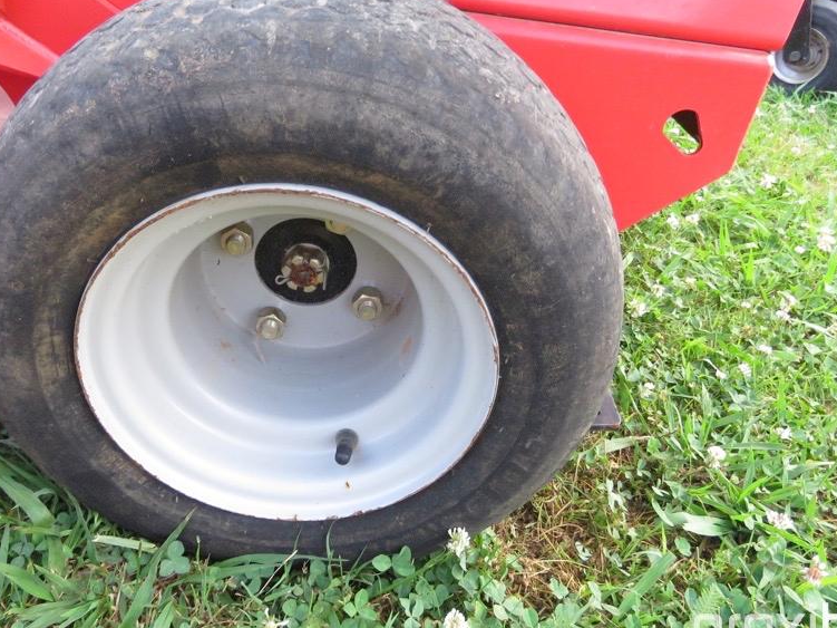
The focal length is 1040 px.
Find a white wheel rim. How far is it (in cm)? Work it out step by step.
Position in the image: (286, 384)
Edge pixels: (75, 332), (496, 387)
Apparent span = sqrt((496 - 75)^2 + (387 - 332)^2) = 425 px
Actual span: about 36.9 cm
Depth = focal length * actual span / apparent span = 1040 * 36.9 / 425 = 90.3 cm
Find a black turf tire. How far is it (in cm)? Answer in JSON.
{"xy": [298, 125], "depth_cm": 74.2}
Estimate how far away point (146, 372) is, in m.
0.90
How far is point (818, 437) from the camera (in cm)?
109.9
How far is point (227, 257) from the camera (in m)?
0.94
